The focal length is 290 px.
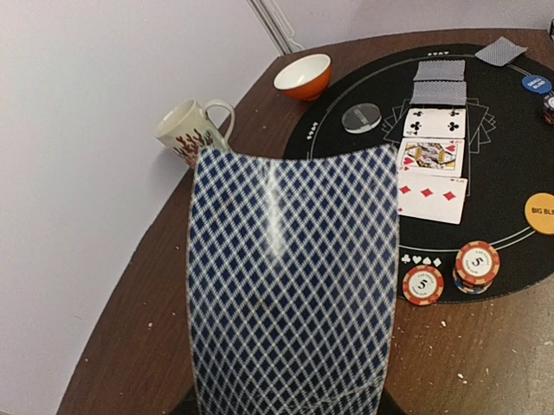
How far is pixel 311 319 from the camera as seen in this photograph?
0.066 m

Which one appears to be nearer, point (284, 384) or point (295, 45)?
point (284, 384)

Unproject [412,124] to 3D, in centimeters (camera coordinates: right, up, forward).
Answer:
(17.5, 12.7, 36.3)

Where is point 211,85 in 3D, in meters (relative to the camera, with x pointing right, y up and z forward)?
(-0.175, 0.311, 0.630)

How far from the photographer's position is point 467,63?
1.245ft

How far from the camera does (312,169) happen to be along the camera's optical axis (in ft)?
0.264

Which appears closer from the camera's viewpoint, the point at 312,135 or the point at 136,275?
the point at 312,135

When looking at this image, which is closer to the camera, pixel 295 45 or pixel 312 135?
pixel 312 135

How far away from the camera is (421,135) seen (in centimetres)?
34.6

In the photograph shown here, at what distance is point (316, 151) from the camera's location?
42.7cm

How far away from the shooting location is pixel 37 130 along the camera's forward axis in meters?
0.367

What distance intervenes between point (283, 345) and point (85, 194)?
1.787 ft

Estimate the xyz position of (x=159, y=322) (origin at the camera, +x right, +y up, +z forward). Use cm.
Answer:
(-18.9, -16.0, 39.0)

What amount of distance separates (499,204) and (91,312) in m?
0.687

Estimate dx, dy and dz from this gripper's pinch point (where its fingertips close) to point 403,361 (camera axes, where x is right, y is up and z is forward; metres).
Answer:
(0.103, -0.076, 0.126)

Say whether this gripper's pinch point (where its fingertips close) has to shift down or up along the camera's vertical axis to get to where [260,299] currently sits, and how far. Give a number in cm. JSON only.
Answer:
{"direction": "up", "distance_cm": 3.2}

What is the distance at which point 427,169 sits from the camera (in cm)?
31.3

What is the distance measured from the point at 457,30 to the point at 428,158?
1.297 ft

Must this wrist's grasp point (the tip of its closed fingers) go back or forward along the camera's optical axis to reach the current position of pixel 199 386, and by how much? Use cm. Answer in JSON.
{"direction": "back", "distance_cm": 2.9}

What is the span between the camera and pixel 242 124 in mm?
601

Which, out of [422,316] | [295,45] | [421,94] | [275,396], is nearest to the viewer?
[275,396]

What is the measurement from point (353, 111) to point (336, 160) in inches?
15.36

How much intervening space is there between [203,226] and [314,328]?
38 millimetres

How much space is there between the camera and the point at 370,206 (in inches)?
2.81

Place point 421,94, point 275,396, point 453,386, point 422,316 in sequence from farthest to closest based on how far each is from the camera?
point 421,94
point 422,316
point 453,386
point 275,396

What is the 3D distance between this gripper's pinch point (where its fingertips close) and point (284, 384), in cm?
3.2

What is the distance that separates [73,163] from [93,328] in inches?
12.76
